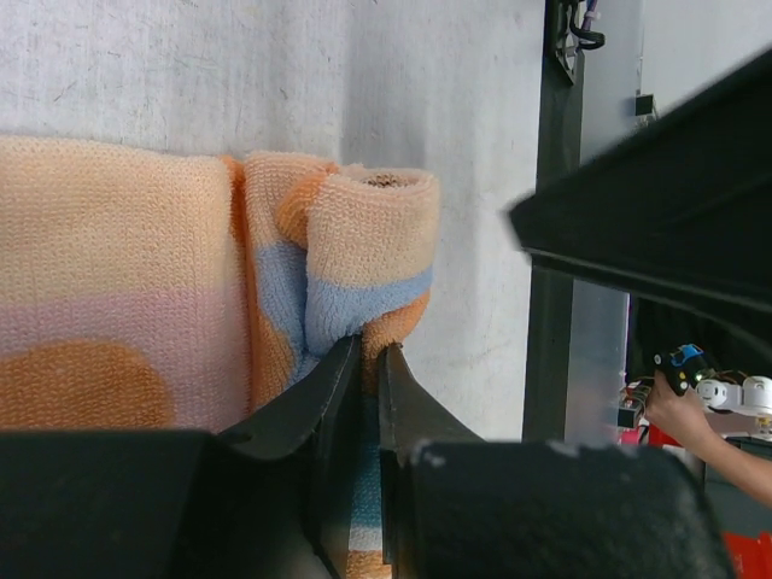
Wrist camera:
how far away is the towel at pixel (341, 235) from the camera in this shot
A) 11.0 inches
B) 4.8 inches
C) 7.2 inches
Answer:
B) 4.8 inches
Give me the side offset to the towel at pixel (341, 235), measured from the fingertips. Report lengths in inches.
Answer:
left 0.2 inches
